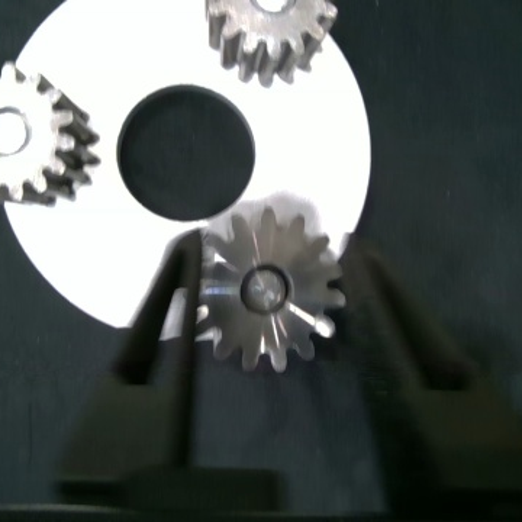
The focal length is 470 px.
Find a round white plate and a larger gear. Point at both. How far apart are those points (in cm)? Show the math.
Round white plate: pixel (90, 268), depth: about 17.0 cm
Larger gear: pixel (268, 290), depth: about 12.6 cm
Gap in the image plane: about 6.1 cm
Depth gap = 17.0 - 12.6 = 4.4 cm
Total distance = sqrt(gap in the image plane^2 + depth gap^2) = sqrt(6.1^2 + 4.4^2) = 7.5 cm
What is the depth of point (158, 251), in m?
0.17
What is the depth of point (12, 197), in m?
0.15
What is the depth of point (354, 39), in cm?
17.9
